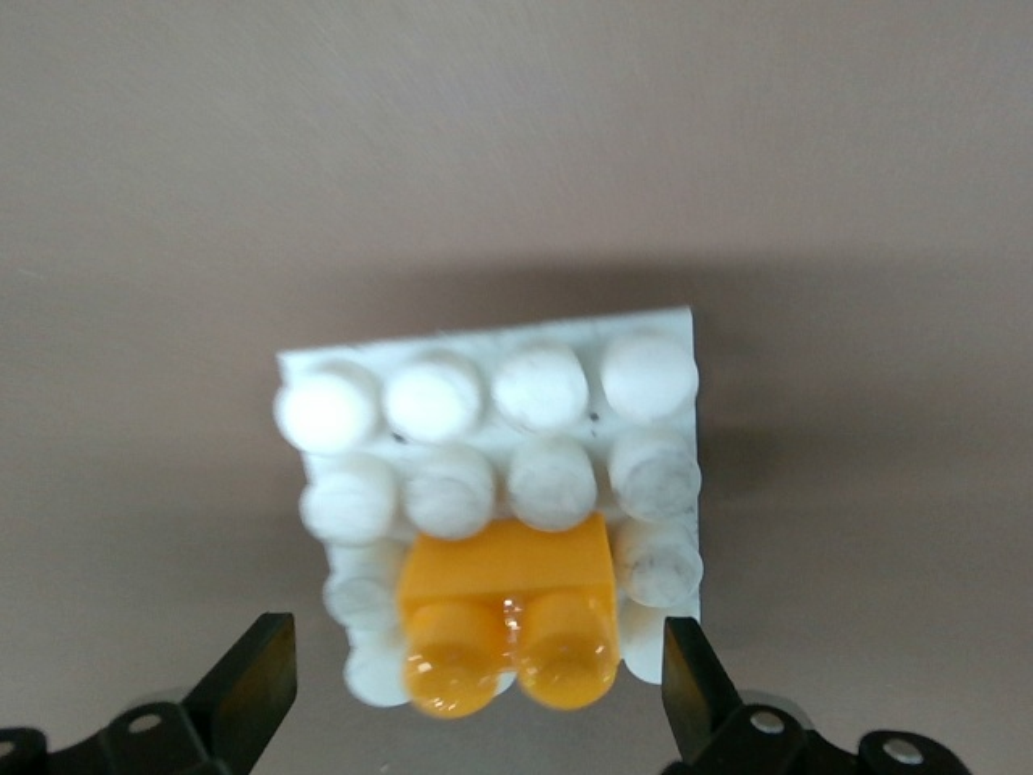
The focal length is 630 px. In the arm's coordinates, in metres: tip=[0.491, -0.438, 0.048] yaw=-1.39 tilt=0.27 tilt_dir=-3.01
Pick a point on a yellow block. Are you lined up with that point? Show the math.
Yellow block: at (510, 622)
Spot straight below the gripper: (482, 630)
Error right in the picture ≈ 0.007 m
Error up in the picture ≈ -0.004 m
Picture right, in the arm's axes = (cos(yaw), sin(yaw)) = (cos(-1.39), sin(-1.39)) = (0.180, -0.984)
Picture up, in the arm's axes = (-sin(yaw), cos(yaw)) = (0.984, 0.180)
Move = error right · picture right + error up · picture up = 0.007 · (0.180, -0.984) + (-0.004) · (0.984, 0.180) = (-0.003, -0.008) m
Goal = tip + move = (0.491, -0.438) + (-0.003, -0.008) = (0.488, -0.446) m
Distance to move = √((-0.003)² + (-0.008)²) = 0.009 m
Lined up (within 0.02 m)? 0.009 < 0.02, so yes
